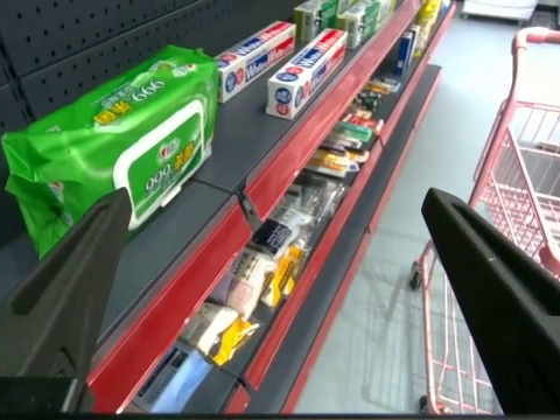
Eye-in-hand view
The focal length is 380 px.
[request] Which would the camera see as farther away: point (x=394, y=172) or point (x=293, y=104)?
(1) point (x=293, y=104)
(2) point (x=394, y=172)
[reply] (2)
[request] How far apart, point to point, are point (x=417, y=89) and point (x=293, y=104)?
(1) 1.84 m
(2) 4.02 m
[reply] (1)
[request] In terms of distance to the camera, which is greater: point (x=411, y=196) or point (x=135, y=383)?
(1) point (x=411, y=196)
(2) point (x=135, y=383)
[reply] (1)
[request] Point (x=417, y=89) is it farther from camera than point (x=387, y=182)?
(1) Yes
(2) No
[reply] (1)
